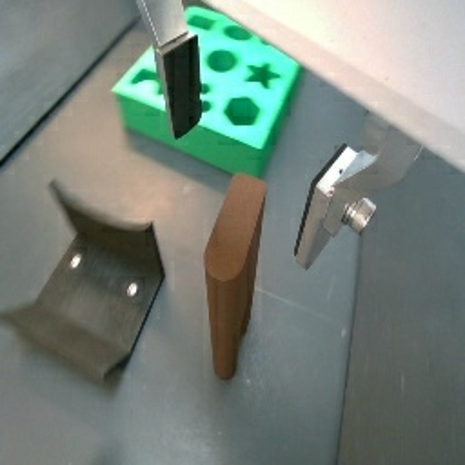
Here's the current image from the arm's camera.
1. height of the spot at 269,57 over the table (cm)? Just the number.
5.0
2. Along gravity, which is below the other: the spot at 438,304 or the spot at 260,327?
spot at 260,327
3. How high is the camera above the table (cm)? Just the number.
28.6
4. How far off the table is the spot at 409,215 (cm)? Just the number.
4.8
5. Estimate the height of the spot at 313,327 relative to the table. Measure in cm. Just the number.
0.0
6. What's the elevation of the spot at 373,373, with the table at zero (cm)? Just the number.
2.6
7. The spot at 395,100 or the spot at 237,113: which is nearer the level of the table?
spot at 237,113
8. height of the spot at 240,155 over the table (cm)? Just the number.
3.2
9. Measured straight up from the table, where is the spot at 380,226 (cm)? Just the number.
2.4
